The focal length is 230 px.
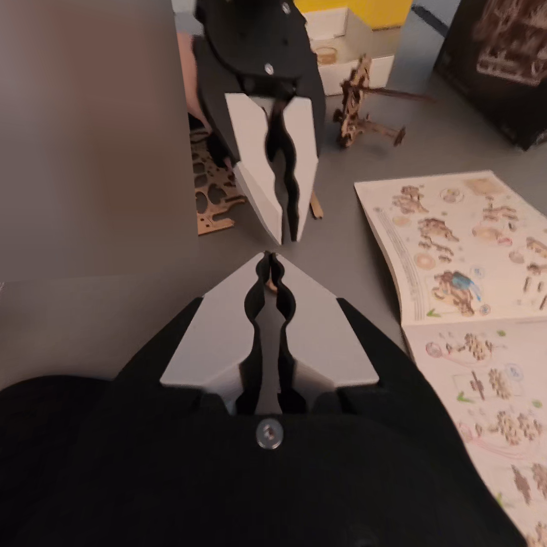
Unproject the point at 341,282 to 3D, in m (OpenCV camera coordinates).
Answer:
(0.057, 0.007, 0.190)

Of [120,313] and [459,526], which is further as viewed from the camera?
[120,313]

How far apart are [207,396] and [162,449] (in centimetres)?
1.5

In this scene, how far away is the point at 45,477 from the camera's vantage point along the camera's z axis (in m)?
0.123

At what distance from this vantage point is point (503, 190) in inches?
8.63

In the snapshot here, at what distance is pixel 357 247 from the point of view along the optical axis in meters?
0.205

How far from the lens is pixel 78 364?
0.556 feet

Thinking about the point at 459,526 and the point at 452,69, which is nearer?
the point at 459,526

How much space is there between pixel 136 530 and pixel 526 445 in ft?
0.668

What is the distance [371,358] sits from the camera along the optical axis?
0.231 feet

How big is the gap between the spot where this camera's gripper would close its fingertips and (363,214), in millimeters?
120

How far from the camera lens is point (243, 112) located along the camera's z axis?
15.0 centimetres

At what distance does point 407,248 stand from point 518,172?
0.572 feet

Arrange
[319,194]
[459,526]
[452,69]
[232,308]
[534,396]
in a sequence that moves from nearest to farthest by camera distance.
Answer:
[459,526], [232,308], [534,396], [319,194], [452,69]

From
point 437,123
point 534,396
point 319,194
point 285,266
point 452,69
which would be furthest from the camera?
point 452,69

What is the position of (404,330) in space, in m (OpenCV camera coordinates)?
(0.096, 0.042, 0.167)

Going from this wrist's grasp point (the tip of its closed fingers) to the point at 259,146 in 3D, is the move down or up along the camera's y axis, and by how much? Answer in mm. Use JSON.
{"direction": "up", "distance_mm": 74}

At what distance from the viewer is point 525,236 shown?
0.600 ft

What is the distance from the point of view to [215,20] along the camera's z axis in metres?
0.136

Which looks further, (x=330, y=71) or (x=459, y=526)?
(x=330, y=71)

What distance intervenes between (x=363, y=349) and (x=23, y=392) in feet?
0.675

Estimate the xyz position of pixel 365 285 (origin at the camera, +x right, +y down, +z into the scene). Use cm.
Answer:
(7.5, 1.0, 18.8)

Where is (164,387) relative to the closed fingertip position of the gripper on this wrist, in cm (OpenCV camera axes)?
(-2.8, 4.5, -9.0)

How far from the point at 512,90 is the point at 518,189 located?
0.376 ft

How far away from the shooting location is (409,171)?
0.800 feet

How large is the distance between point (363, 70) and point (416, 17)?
386mm

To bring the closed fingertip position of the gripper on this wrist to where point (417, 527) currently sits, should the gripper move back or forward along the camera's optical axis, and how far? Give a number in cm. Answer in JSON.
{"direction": "back", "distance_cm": 11.5}
